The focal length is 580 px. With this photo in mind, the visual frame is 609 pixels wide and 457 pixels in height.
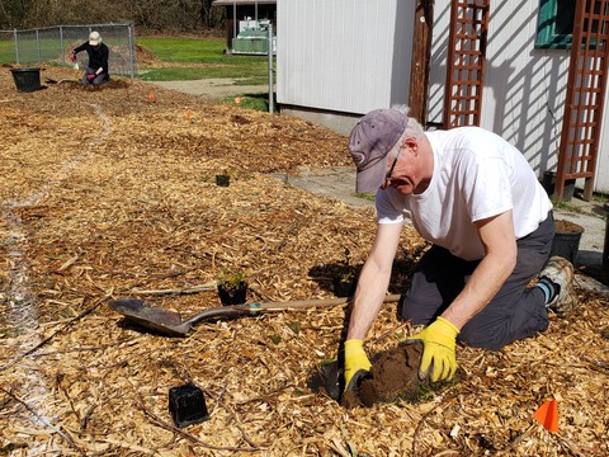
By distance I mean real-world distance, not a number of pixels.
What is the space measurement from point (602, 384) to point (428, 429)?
0.90m

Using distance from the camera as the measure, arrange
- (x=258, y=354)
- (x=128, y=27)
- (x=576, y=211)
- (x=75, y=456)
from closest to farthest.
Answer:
1. (x=75, y=456)
2. (x=258, y=354)
3. (x=576, y=211)
4. (x=128, y=27)

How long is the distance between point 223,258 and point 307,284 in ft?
2.39

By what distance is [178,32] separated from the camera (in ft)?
137

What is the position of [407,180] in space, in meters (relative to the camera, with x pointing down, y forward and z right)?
(-0.21, 2.57, 0.46)

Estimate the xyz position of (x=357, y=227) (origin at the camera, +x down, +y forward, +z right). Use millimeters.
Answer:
(-6, 4898, 446)

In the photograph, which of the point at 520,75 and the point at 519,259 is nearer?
the point at 519,259

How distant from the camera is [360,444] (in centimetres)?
230

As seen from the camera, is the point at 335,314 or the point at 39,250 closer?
the point at 335,314

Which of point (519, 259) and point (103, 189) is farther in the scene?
point (103, 189)

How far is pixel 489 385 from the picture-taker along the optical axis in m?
2.65

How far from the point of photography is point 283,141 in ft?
28.7

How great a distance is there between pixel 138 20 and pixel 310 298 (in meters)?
42.0

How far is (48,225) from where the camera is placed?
4.80 metres

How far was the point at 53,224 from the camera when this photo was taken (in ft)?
15.8

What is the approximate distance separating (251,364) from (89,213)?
9.36 ft

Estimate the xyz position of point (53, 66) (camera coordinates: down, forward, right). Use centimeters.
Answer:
(-560, 2031, -866)

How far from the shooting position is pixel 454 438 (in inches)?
91.7

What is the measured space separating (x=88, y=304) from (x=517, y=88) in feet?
18.1

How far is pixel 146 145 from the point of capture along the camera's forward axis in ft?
27.1

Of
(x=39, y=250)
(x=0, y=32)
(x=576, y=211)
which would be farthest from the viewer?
(x=0, y=32)

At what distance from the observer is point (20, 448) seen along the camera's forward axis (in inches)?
90.3

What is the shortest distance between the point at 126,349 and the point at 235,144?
575cm
